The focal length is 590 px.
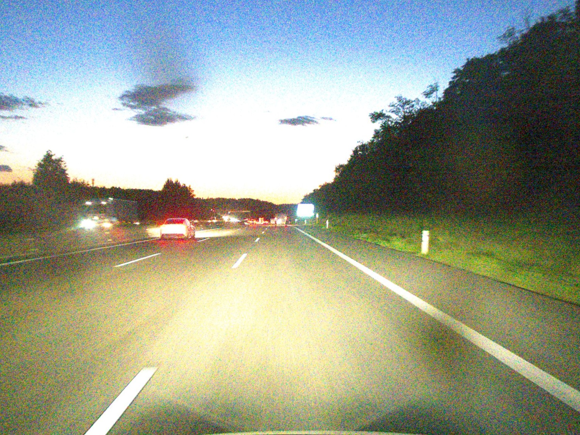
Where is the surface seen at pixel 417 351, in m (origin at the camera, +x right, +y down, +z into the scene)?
(1.48, 1.49, 6.82)

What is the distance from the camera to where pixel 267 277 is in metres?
14.7

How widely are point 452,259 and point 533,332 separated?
12744 mm

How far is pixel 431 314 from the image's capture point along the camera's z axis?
31.2 feet

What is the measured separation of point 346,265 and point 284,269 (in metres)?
2.45

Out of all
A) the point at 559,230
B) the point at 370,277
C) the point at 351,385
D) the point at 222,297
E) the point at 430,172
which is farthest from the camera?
the point at 430,172

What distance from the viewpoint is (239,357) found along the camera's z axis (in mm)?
6390

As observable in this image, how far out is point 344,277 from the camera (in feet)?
49.0

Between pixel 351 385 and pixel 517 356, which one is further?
pixel 517 356

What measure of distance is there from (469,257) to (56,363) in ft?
53.7

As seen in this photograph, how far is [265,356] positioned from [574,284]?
8623mm

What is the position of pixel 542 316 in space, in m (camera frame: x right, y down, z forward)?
(4.07, 1.52, 9.44)

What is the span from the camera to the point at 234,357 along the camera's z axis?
6415 millimetres

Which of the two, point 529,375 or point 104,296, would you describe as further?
point 104,296

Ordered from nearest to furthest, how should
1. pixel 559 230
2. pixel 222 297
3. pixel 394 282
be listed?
pixel 222 297 < pixel 394 282 < pixel 559 230

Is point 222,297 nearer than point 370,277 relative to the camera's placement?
Yes

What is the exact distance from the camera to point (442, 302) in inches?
423

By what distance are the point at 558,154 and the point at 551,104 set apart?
18312 mm

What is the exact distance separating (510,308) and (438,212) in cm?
3166

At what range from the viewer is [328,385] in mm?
5439

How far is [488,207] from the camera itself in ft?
105

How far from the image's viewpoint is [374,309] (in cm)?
976

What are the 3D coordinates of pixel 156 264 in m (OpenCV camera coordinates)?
(-4.12, 1.40, 18.10)
